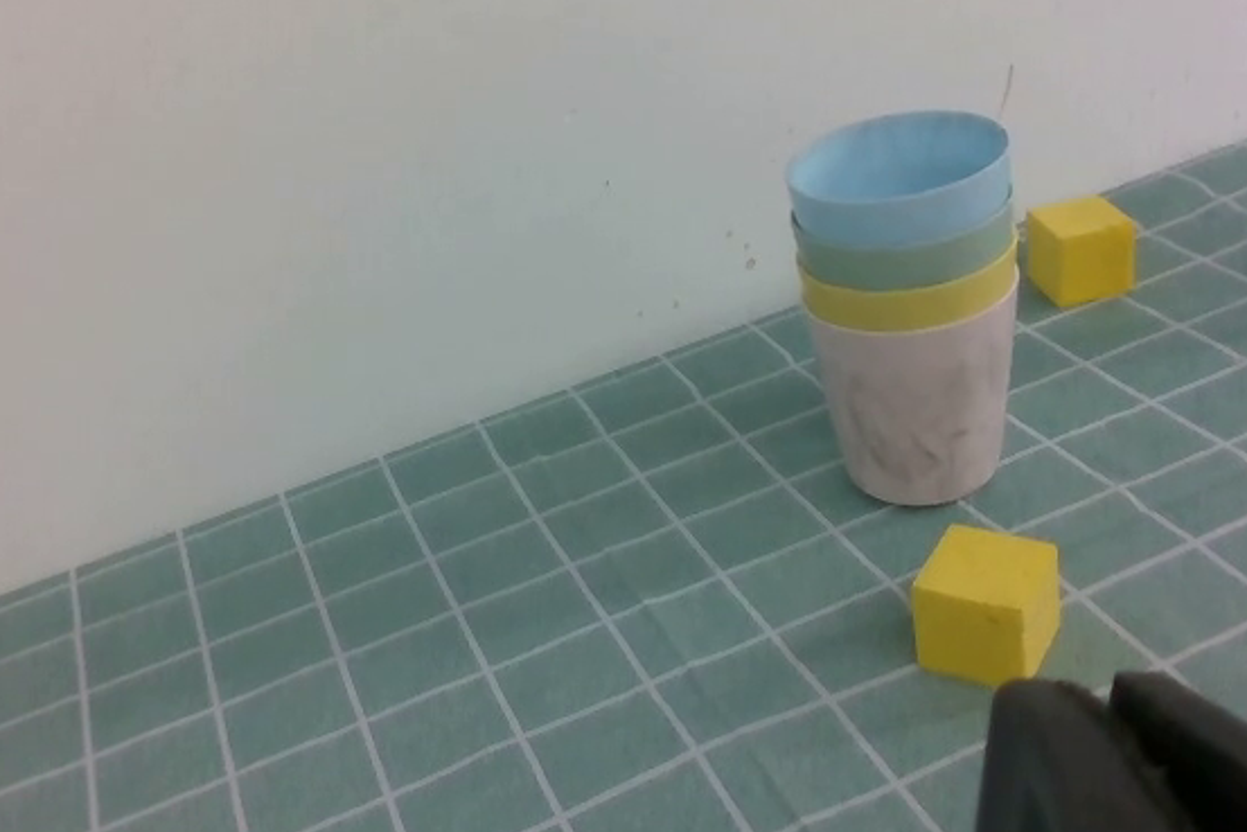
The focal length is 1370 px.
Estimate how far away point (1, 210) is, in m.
0.55
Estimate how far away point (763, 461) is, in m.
0.59
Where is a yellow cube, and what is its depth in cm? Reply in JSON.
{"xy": [986, 600], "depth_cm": 43.1}
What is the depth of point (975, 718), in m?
0.44
